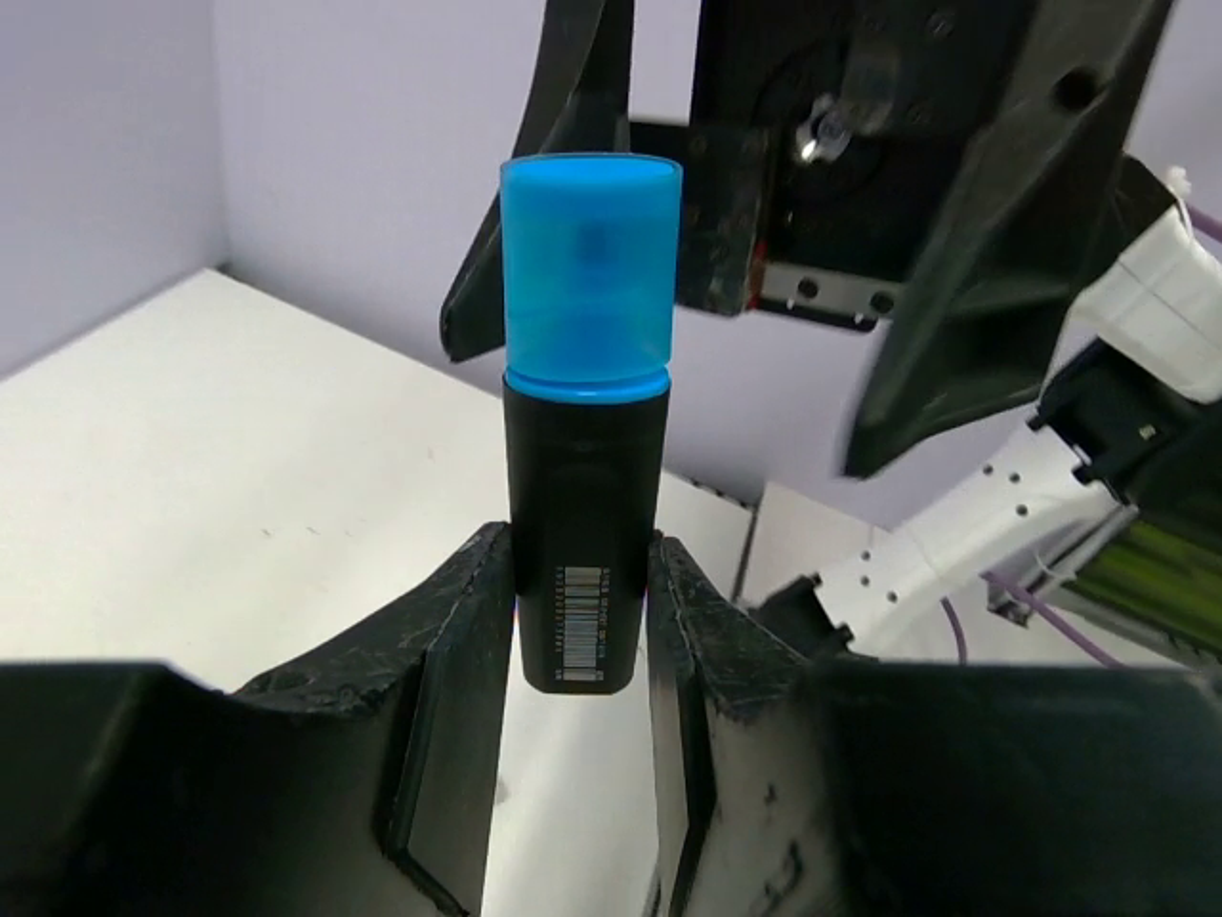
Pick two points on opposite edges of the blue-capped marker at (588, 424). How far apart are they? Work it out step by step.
Real size ~ 2.6 cm
Edge pixels: (506, 424), (665, 424)
Size in the image = 665 - 506 = 159 px
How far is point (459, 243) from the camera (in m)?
0.800
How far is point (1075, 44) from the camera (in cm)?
13.5
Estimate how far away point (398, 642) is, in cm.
8.6
